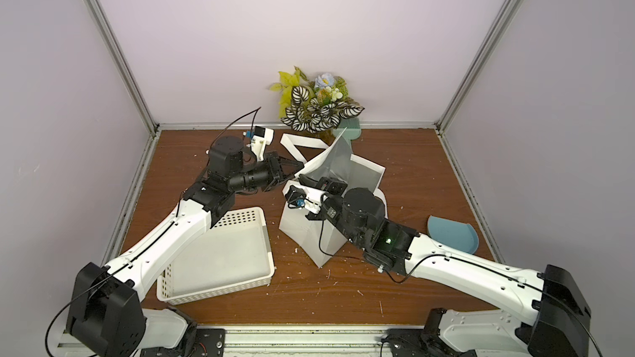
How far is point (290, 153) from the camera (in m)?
0.75
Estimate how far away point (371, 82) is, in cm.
109.3
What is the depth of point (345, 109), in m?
0.95
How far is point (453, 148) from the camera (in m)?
1.21
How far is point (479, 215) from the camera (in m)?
1.03
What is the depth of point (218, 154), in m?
0.58
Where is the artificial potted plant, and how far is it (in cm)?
(318, 105), 94.7 cm
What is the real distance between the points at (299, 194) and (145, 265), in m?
0.29
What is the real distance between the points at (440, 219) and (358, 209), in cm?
57.3
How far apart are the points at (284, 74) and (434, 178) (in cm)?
64.4
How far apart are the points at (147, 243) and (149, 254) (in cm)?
2.1
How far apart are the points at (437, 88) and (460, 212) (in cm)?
45.1
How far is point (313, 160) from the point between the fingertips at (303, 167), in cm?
3.6
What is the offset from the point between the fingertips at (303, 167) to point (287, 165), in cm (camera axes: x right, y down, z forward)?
-3.8, -0.3, -0.6
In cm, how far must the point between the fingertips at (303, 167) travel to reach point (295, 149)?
6.4
